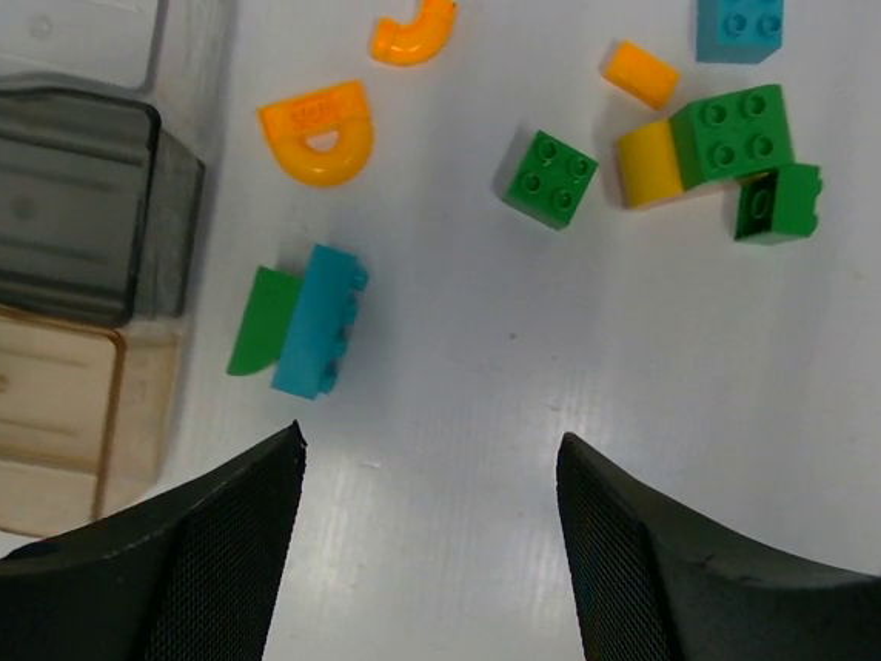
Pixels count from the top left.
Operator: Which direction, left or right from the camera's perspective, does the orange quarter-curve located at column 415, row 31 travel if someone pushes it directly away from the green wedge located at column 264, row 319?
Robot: right
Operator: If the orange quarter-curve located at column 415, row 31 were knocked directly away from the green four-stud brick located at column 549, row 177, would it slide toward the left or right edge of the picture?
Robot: left
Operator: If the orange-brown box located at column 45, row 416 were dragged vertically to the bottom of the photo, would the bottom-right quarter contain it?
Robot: no
